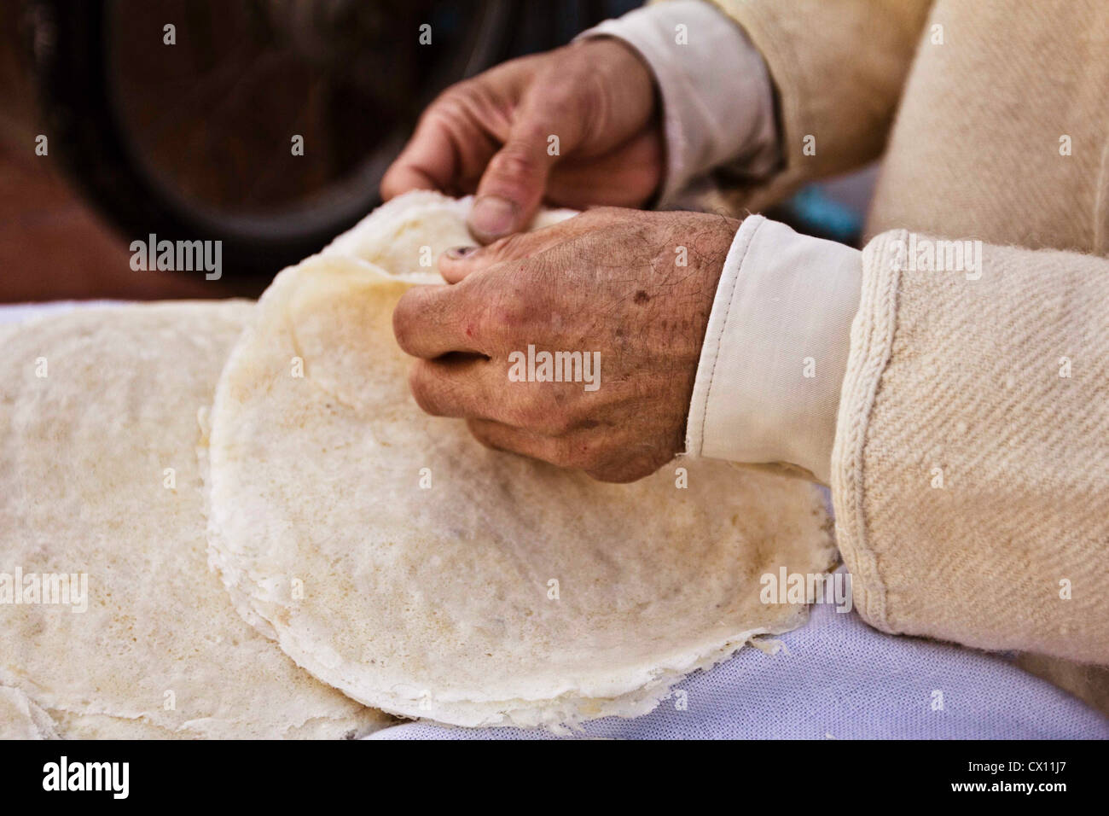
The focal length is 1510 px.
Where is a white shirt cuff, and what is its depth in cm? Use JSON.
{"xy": [776, 349], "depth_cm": 52.0}
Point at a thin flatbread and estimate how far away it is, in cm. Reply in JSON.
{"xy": [466, 527], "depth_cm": 58.7}
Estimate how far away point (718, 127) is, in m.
0.737
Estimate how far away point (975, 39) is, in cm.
60.9
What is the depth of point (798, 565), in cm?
58.0
